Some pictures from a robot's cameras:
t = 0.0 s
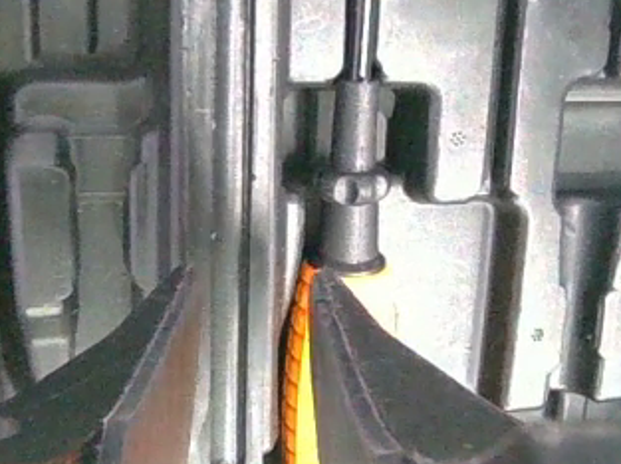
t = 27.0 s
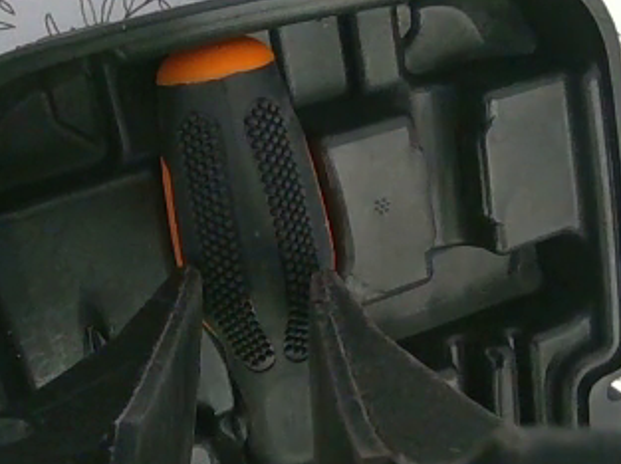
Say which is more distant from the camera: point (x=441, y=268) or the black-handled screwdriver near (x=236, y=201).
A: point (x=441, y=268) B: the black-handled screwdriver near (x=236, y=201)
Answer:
A
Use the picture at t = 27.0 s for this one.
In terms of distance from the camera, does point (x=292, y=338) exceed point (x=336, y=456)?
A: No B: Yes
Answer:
B
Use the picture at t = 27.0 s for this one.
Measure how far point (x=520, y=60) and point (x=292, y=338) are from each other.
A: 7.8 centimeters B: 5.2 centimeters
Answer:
A
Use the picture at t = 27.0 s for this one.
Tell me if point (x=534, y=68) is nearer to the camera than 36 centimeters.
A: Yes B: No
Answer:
A
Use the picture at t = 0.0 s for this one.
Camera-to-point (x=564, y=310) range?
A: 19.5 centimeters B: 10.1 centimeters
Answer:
A
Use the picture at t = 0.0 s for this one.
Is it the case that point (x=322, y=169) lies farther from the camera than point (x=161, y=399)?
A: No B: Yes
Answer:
B
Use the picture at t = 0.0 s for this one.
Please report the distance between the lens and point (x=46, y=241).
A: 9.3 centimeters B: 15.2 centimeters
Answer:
B
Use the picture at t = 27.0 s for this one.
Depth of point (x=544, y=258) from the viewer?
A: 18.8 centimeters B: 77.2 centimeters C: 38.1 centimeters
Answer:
A
